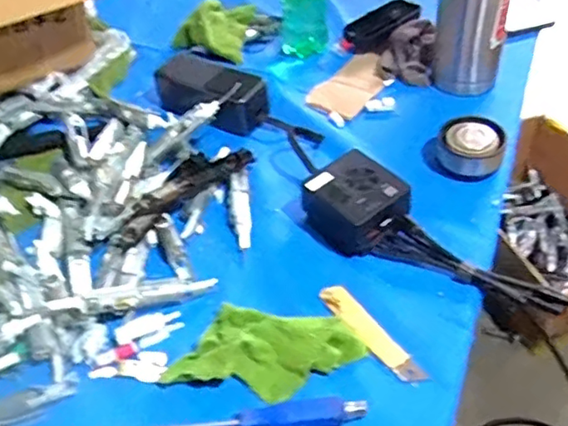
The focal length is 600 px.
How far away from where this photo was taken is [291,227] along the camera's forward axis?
0.570 meters

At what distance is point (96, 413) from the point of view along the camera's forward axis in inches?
17.95

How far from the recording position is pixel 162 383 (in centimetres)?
46.8

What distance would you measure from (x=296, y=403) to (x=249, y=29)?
20.94 inches

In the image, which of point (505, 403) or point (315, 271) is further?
point (505, 403)

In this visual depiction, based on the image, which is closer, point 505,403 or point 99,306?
point 99,306

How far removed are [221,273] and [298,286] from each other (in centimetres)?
7.0

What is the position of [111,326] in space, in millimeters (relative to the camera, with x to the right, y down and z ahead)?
(-141, 93, 498)

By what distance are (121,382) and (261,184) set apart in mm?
233

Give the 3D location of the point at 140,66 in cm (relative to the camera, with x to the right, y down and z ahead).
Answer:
(-18.2, -18.6, 77.3)

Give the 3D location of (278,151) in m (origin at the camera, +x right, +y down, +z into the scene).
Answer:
(-0.006, -0.067, 0.659)

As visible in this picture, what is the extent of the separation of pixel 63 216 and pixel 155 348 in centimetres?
17.2

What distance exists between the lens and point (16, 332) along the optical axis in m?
0.478

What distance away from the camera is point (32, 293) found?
0.504m

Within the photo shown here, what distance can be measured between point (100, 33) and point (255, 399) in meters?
0.525

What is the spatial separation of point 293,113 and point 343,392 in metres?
0.343

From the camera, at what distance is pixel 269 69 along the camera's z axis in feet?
2.489

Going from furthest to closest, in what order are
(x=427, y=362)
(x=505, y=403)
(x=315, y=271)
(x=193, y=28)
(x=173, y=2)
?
(x=505, y=403), (x=173, y=2), (x=193, y=28), (x=315, y=271), (x=427, y=362)

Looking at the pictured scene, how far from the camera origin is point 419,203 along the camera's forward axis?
22.95 inches

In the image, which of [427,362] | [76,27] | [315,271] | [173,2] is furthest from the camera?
[173,2]

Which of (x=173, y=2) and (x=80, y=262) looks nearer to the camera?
(x=80, y=262)

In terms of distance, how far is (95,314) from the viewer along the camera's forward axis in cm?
49.3

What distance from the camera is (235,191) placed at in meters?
0.591
